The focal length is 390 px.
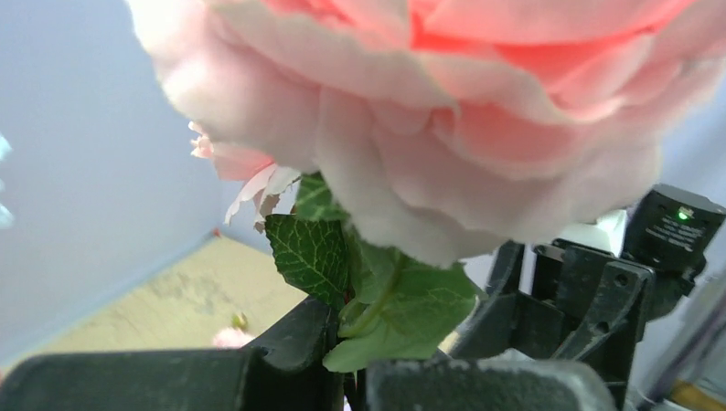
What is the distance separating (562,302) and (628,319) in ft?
0.167

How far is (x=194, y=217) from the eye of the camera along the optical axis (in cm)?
94.3

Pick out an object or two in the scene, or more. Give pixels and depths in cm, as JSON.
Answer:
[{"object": "big pink rose", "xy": [440, 105], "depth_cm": 5.5}]

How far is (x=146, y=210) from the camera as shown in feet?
2.634

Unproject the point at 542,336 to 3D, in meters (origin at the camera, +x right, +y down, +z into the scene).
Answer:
(0.140, 0.102, 0.299)

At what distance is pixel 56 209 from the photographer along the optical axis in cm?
63.7

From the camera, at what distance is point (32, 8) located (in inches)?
20.87

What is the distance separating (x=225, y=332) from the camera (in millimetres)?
669

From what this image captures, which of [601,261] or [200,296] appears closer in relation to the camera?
[601,261]

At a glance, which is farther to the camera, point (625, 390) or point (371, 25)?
point (625, 390)

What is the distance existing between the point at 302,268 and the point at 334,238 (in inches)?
0.45

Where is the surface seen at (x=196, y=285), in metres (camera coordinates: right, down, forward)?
(-0.354, 0.170, 0.840)

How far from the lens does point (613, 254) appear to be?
26.8 centimetres

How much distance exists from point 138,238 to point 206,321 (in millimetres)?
224

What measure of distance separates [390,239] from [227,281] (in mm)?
875

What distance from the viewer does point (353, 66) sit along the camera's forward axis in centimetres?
5.4

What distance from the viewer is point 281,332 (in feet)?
0.278
